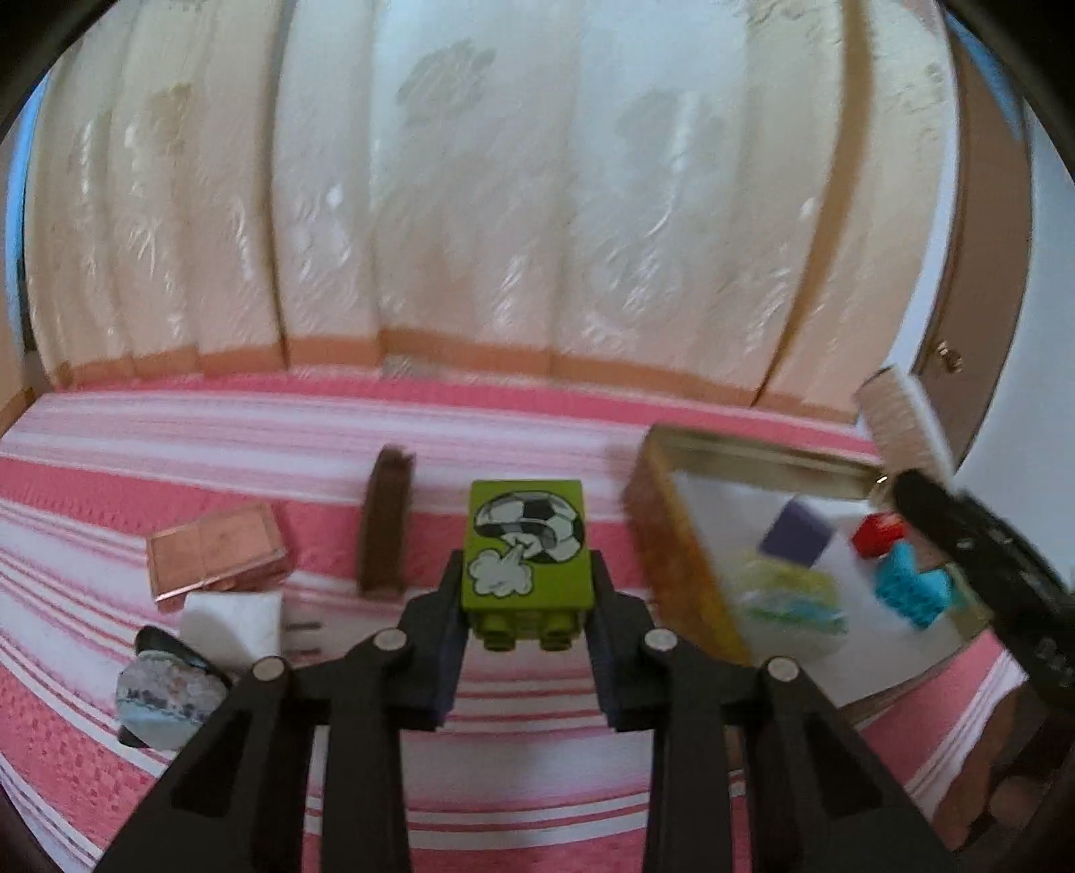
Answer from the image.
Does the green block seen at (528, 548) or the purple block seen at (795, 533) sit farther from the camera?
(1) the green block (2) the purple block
2
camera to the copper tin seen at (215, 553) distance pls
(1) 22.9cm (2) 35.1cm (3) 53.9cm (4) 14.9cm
4
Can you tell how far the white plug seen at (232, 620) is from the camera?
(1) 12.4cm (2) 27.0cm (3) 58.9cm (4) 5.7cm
1
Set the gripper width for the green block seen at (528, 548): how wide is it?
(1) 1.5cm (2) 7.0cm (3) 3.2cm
3
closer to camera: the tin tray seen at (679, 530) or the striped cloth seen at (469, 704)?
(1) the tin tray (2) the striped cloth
2
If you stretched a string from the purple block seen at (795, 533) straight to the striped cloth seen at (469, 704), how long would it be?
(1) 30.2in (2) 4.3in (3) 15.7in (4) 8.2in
4
